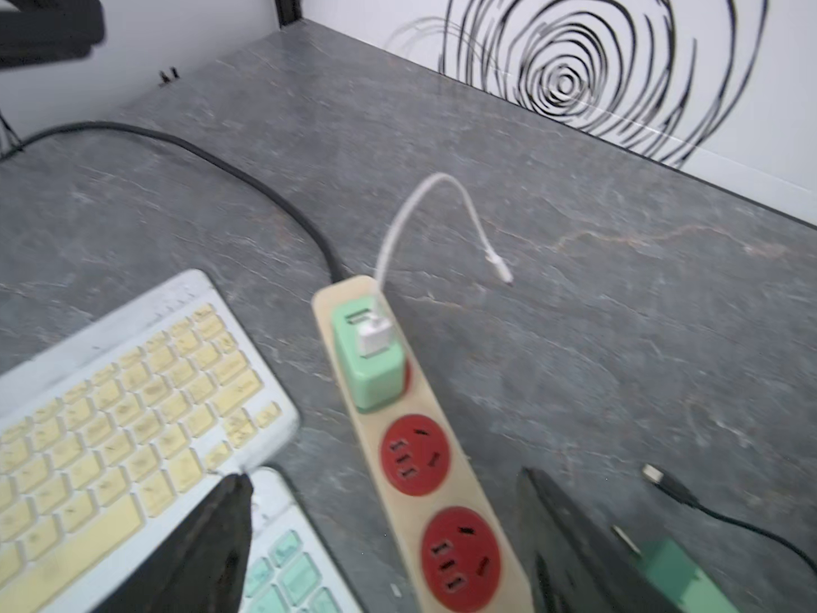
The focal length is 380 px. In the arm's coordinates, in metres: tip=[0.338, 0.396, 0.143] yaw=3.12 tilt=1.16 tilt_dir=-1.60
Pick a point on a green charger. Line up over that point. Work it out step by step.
Green charger: at (374, 376)
Spot straight below the gripper: (376, 551)
Error right in the image: about -0.004 m
Error up in the image: about 0.054 m
Image right, in the arm's axes = (cos(yaw), sin(yaw)) = (cos(3.12), sin(3.12)) = (-1.000, 0.022)
Image up, in the arm's axes = (-sin(yaw), cos(yaw)) = (-0.022, -1.000)
Move = error right * image right + error up * image up = -0.004 * (-1.000, 0.022) + 0.054 * (-0.022, -1.000) = (0.003, -0.054) m
New position = tip + move = (0.338, 0.396) + (0.003, -0.054) = (0.341, 0.342) m
Length of the move = sqrt(0.003^2 + (-0.054)^2) = 0.054 m
Lined up before the move (within 0.02 m)? 0.054 >= 0.02, so no
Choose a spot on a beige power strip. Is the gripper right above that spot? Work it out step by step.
Beige power strip: at (412, 511)
Spot straight below the gripper: (376, 551)
Error right in the image: about 0.016 m
Error up in the image: about 0.012 m
Image right, in the arm's axes = (cos(yaw), sin(yaw)) = (cos(3.12), sin(3.12)) = (-1.000, 0.022)
Image up, in the arm's axes = (-sin(yaw), cos(yaw)) = (-0.022, -1.000)
Move = error right * image right + error up * image up = 0.016 * (-1.000, 0.022) + 0.012 * (-0.022, -1.000) = (-0.016, -0.012) m
New position = tip + move = (0.338, 0.396) + (-0.016, -0.012) = (0.322, 0.384) m
Length of the move = sqrt((-0.016)^2 + (-0.012)^2) = 0.02000 m
Lined up (within 0.02 m)? 0.02000 >= 0.02, so no
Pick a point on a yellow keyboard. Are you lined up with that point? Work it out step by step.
Yellow keyboard: at (79, 480)
Spot straight below the gripper: (376, 551)
Error right in the image: about -0.167 m
Error up in the image: about 0.027 m
Image right, in the arm's axes = (cos(yaw), sin(yaw)) = (cos(3.12), sin(3.12)) = (-1.000, 0.022)
Image up, in the arm's axes = (-sin(yaw), cos(yaw)) = (-0.022, -1.000)
Move = error right * image right + error up * image up = -0.167 * (-1.000, 0.022) + 0.027 * (-0.022, -1.000) = (0.166, -0.031) m
New position = tip + move = (0.338, 0.396) + (0.166, -0.031) = (0.504, 0.365) m
Length of the move = sqrt(0.166^2 + (-0.031)^2) = 0.169 m
Lined up (within 0.02 m)? 0.169 >= 0.02, so no
